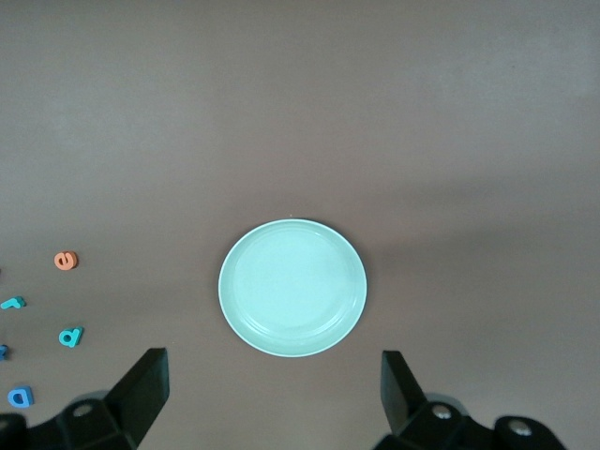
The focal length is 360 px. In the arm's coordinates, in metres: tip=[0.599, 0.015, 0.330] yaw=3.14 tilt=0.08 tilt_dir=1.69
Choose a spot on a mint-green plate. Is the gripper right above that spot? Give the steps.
Mint-green plate: pixel (292, 280)
Going straight down, the gripper lands at: (288, 224)
Offset right in the picture ≈ 0.003 m
Offset up in the picture ≈ -0.083 m
Picture right, in the arm's axes = (cos(yaw), sin(yaw)) = (cos(3.14), sin(3.14)) = (-1.000, 0.002)
Picture up, in the arm's axes = (-sin(yaw), cos(yaw)) = (-0.002, -1.000)
Move = offset right * picture right + offset up * picture up = 0.003 * (-1.000, 0.002) + (-0.083) * (-0.002, -1.000) = (-0.003, 0.083) m
Goal = tip + move = (0.599, 0.015) + (-0.003, 0.083) = (0.596, 0.098) m
Distance to move = sqrt((-0.003)^2 + 0.083^2) = 0.083 m
Lined up (within 0.02 m)? 0.083 >= 0.02, so no
